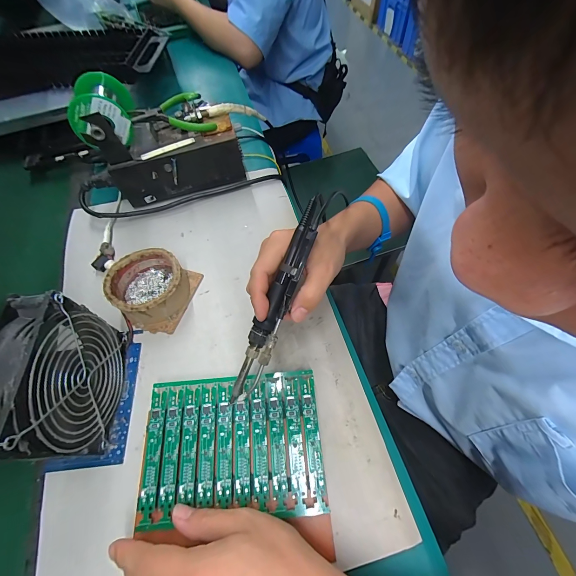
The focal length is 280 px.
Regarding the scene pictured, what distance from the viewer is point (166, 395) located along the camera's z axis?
0.291 metres

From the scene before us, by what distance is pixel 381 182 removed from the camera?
0.417 meters

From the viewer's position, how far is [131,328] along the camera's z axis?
13.50 inches

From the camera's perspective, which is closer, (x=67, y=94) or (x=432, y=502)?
(x=432, y=502)

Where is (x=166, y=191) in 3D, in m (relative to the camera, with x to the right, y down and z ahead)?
(-0.181, -0.143, 0.422)

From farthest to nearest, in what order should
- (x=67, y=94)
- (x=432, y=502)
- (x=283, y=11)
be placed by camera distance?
1. (x=283, y=11)
2. (x=67, y=94)
3. (x=432, y=502)

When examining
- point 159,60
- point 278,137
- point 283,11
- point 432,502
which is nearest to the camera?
point 432,502

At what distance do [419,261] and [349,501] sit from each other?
10.98 inches

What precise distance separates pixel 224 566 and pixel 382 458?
15.7 cm

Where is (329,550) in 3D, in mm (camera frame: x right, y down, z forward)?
(35, 222, 241)

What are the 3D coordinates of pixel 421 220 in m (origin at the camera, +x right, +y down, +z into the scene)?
(0.165, -0.083, 0.352)

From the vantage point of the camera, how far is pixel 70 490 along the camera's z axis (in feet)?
0.871

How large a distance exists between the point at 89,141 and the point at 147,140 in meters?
0.082

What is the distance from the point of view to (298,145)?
3.277ft

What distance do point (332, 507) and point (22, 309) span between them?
12.35 inches

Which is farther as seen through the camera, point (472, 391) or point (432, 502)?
point (432, 502)

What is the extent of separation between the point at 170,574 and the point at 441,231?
1.254 ft

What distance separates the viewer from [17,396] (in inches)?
7.62

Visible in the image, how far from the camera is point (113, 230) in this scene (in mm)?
411

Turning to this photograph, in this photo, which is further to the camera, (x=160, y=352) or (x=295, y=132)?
(x=295, y=132)

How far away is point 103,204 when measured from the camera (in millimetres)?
443

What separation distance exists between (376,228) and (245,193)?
0.204 metres

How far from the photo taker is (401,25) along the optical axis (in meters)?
2.115
